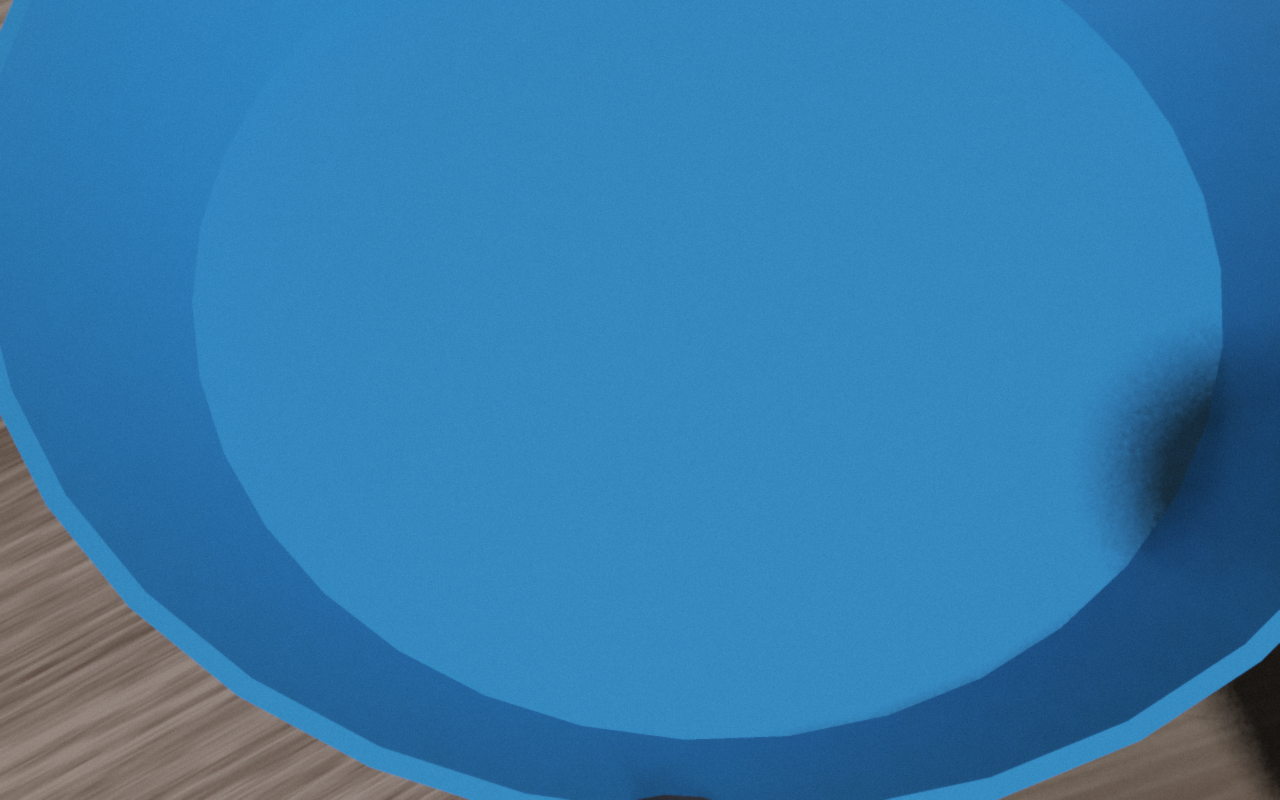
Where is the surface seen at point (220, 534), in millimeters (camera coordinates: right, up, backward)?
(-66, -21, -277)

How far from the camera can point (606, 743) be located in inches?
10.44

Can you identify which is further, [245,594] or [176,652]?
[176,652]

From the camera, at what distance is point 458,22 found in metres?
0.348

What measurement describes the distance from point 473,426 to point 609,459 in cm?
2.4

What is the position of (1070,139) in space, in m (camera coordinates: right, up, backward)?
(0.081, 0.049, -0.332)

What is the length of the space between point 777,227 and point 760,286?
13mm

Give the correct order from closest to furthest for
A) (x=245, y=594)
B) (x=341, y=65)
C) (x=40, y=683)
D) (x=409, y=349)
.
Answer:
1. (x=245, y=594)
2. (x=40, y=683)
3. (x=409, y=349)
4. (x=341, y=65)

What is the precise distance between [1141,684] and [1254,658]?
0.051 ft

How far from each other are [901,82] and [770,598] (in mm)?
111

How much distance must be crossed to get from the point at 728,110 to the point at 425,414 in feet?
0.280

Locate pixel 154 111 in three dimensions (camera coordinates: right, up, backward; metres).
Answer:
(-0.088, 0.052, -0.318)

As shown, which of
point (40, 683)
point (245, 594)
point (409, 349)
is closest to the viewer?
point (245, 594)

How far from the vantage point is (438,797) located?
0.276 meters

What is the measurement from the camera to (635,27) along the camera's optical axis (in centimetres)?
34.7

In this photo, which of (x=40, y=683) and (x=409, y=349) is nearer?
(x=40, y=683)

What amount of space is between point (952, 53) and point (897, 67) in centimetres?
1.1

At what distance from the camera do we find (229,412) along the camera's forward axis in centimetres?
30.4

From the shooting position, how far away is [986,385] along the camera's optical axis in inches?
12.04

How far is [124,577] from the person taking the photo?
0.801 ft

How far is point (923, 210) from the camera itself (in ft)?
1.064

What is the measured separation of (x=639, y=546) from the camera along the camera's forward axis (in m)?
0.291
